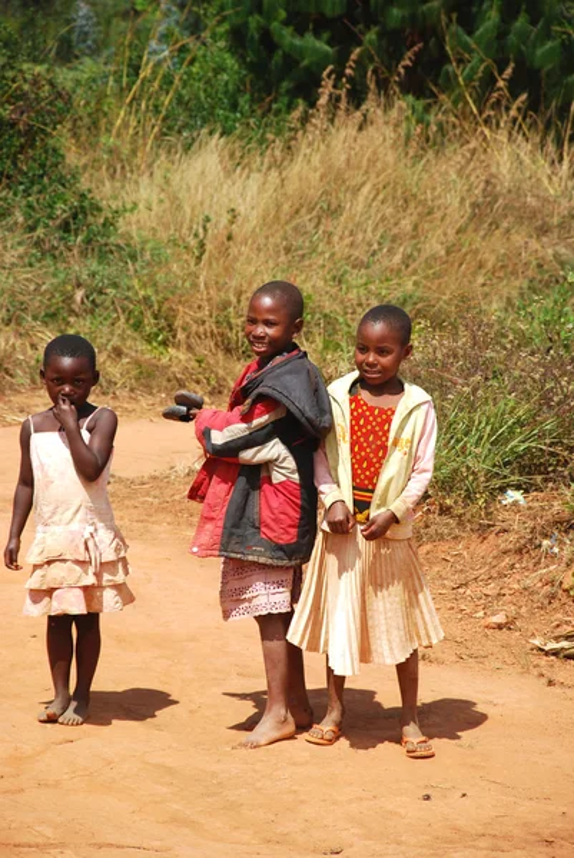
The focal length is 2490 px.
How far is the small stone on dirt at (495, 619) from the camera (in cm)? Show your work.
Edges: (484, 627), (509, 618)
Actual size ~ 11.9 cm
Size in pixels = sqrt((509 - 484)**2 + (627 - 618)**2) = 27 px
Distance from the camera = focal length * actual size / size in pixels = 2490 * 11.9 / 27 = 1097.4 cm
